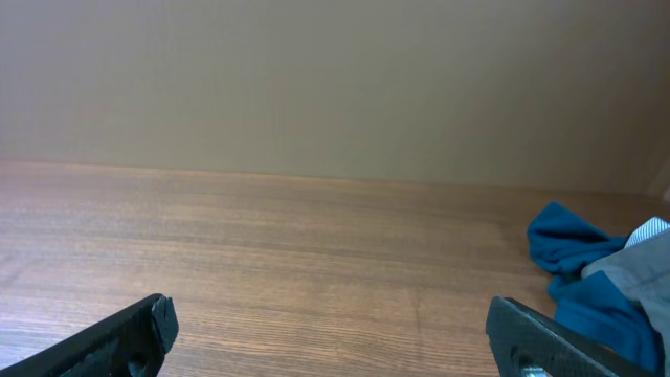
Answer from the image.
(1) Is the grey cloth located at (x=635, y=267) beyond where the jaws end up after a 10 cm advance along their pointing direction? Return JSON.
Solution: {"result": true}
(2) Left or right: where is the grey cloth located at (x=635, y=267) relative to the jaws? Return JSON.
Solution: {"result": "right"}
